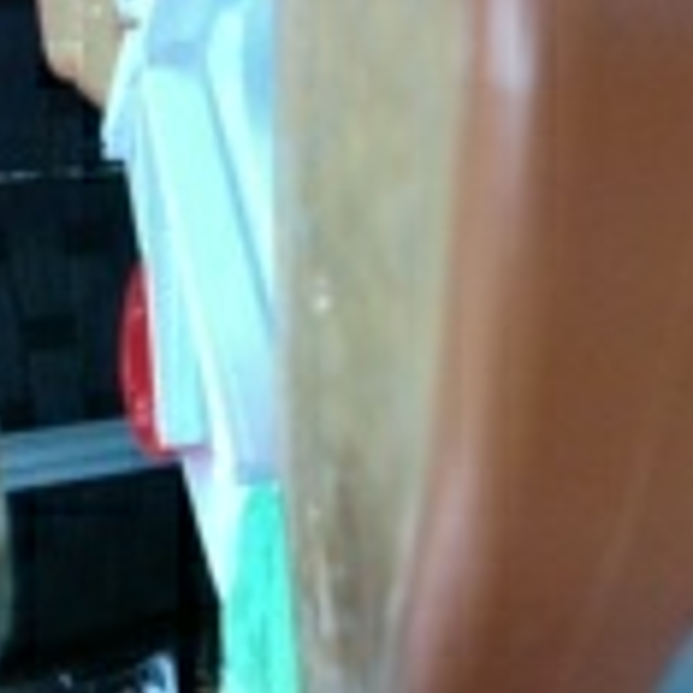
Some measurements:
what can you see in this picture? it's a blurry close-up with a big smooth brown surface on the right, a tan strip beside it, some pale bluish-white pieces, a bit of something red and a dark background on the left.
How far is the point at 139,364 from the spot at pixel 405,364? About 247 millimeters.
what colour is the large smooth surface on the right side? it's a reddish brown.
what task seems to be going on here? it's not clear from this view, since it's just a blurry close-up and no action is plain to see.
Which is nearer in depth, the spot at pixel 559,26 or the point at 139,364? The spot at pixel 559,26.
